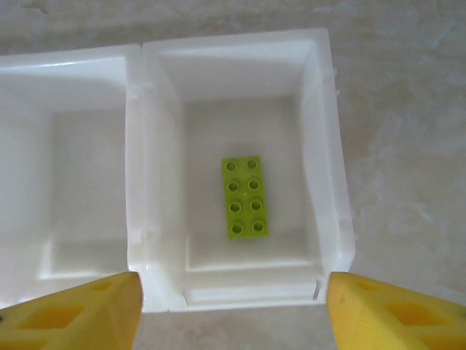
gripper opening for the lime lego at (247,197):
1.2 in
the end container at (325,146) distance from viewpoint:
6.8 in
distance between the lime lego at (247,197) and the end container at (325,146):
3.0 in
